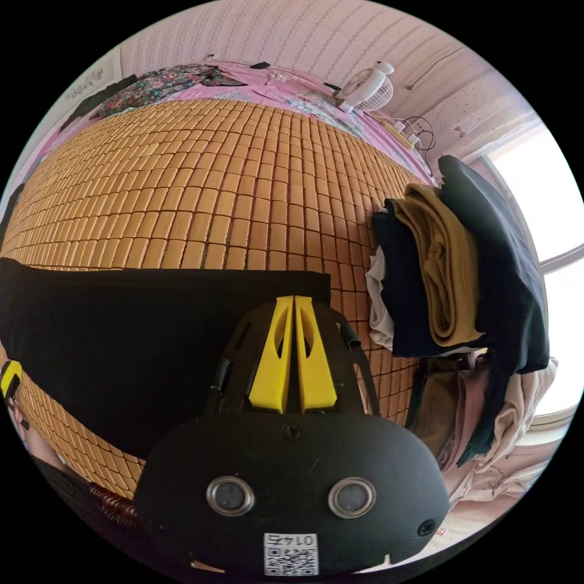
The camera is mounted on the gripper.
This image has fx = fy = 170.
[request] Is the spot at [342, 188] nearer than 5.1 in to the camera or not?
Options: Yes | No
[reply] No
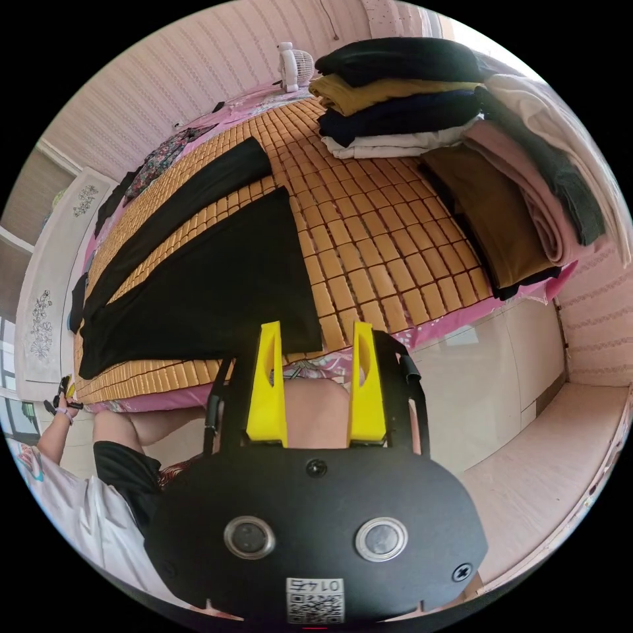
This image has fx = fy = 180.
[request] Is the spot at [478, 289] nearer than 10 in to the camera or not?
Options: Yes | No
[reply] Yes
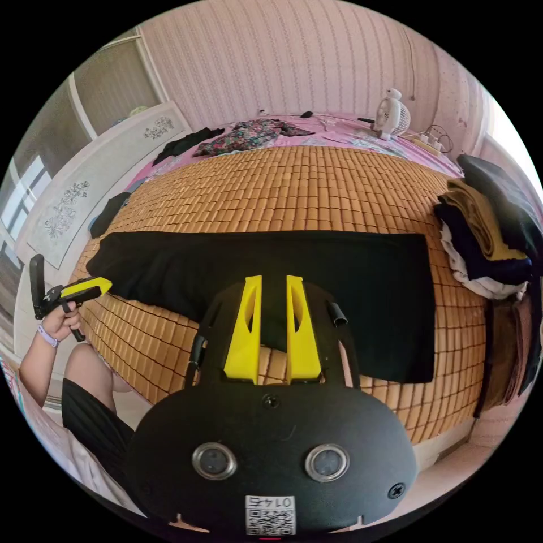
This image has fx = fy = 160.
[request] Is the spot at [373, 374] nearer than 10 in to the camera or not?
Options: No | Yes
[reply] Yes
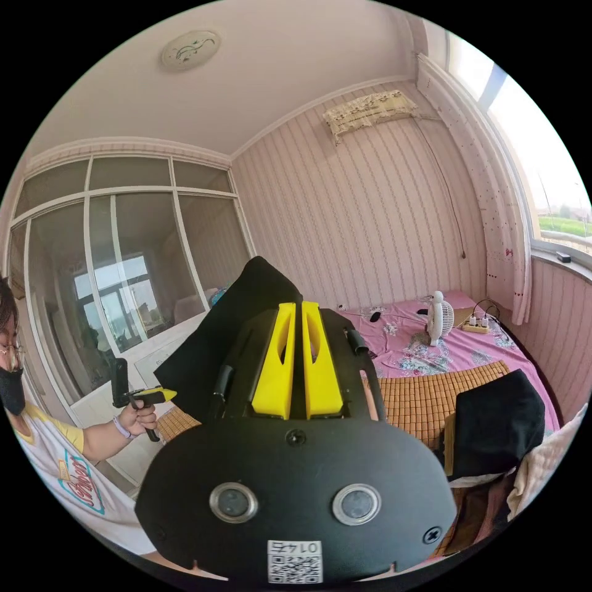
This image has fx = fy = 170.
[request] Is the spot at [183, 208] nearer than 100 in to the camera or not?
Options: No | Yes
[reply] Yes
